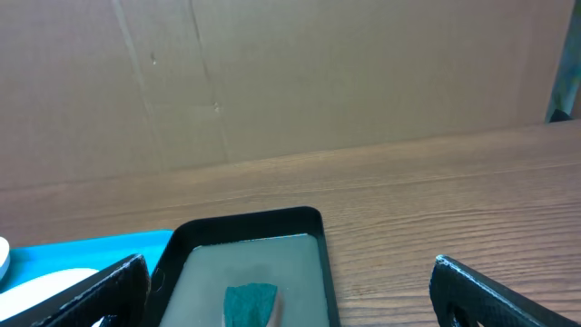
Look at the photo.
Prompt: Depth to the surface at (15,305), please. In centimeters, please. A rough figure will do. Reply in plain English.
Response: 33 cm or so.

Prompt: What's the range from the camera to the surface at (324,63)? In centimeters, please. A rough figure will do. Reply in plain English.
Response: Close to 57 cm.

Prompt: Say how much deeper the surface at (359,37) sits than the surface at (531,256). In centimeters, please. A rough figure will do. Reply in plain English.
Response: Close to 24 cm.

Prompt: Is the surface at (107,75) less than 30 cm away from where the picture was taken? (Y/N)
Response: N.

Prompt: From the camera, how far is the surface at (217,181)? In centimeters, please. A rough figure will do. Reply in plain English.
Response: Approximately 58 cm.

